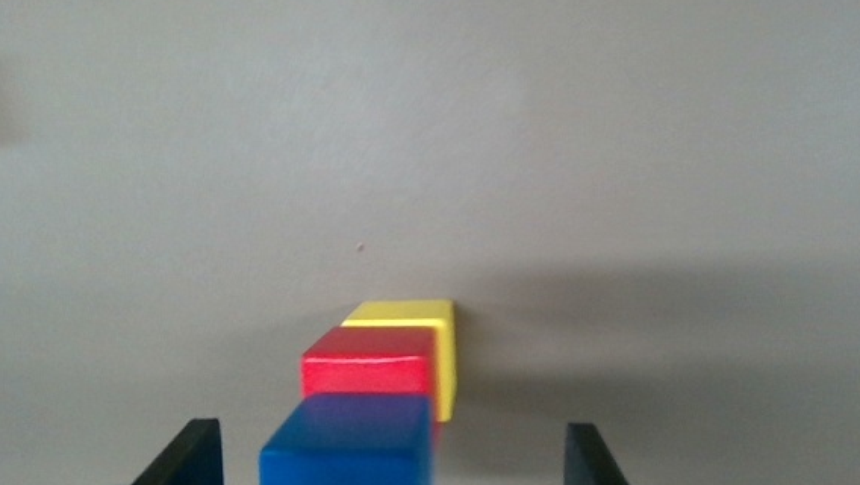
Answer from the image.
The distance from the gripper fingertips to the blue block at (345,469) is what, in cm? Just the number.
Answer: 2.2
